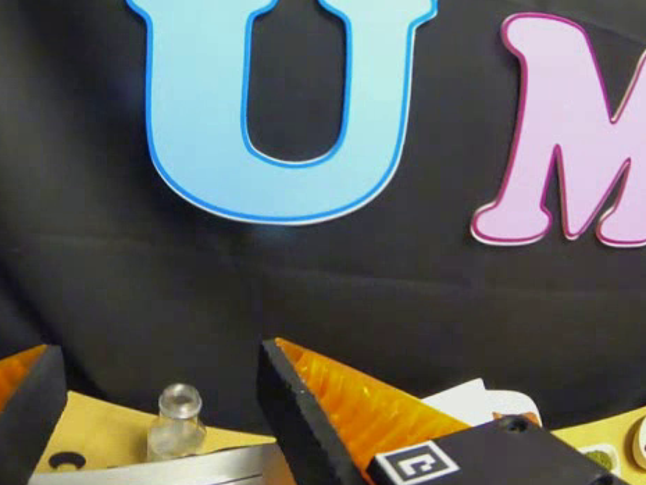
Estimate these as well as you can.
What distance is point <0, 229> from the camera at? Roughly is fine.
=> 0.44 m
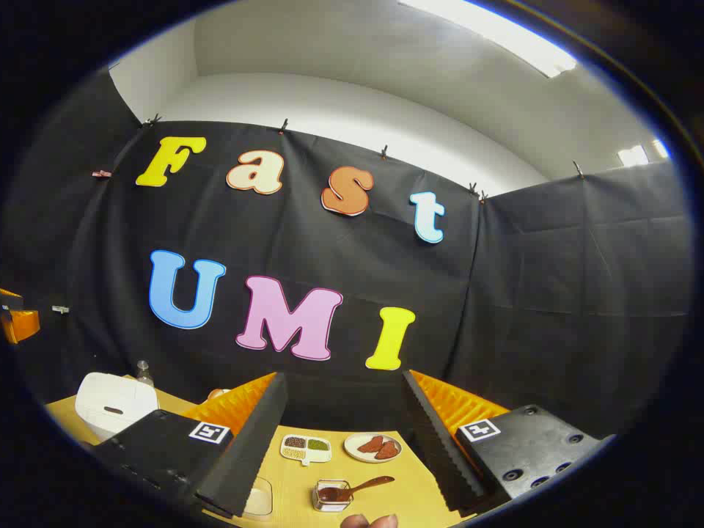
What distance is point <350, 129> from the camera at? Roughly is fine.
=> 1.13 m
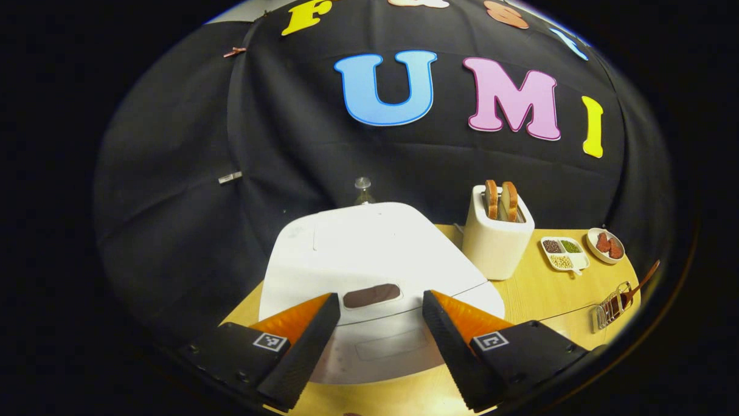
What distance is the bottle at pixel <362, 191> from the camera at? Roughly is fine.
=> 0.48 m
